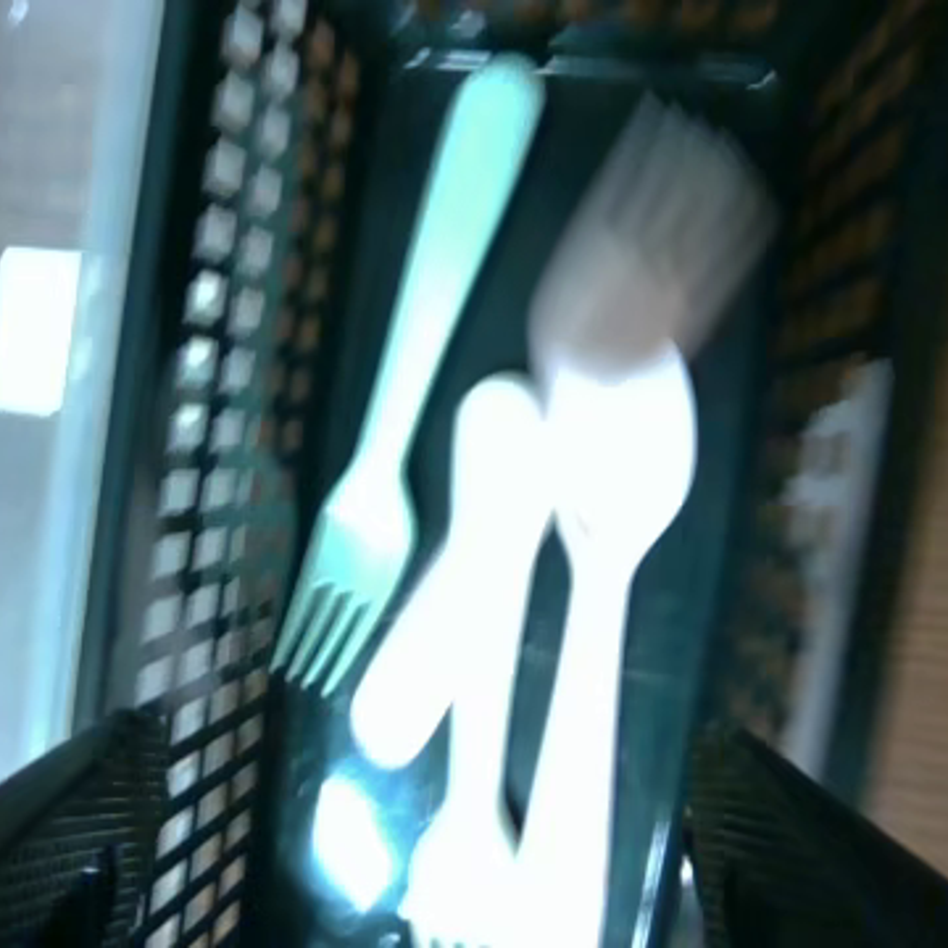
- which closer to hand, the dark basket near (841, 80) or the fork near (367, 525): The fork
